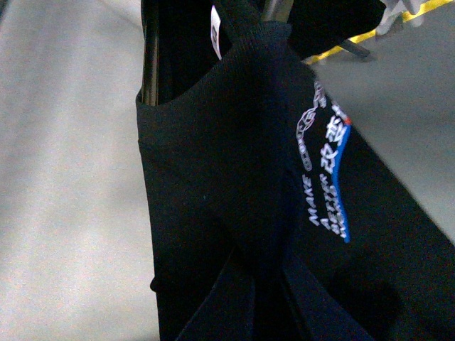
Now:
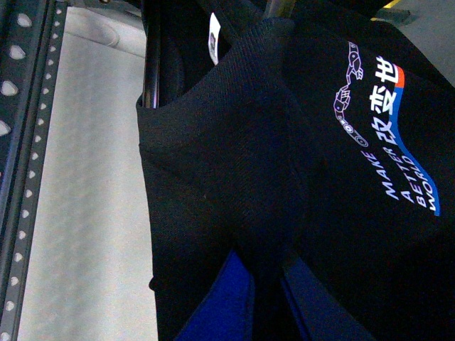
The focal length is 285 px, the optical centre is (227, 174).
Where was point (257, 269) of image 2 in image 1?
on the gripper
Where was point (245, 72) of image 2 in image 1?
moved
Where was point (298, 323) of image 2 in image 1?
on the gripper
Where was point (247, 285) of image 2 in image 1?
on the gripper
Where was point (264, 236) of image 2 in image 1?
on the gripper
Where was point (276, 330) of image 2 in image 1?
on the gripper
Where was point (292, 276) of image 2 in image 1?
on the gripper
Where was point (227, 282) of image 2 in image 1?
on the gripper
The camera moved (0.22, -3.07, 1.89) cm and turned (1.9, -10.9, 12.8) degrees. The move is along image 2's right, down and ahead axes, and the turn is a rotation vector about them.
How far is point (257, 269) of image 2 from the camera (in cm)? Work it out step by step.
Same point in image 1: it moves with the camera, so can't triangulate
Depth by eye ≈ 7.5 cm
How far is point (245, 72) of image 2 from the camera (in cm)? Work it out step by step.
Same point in image 1: it moved, so can't triangulate
Depth by eye ≈ 7.8 cm
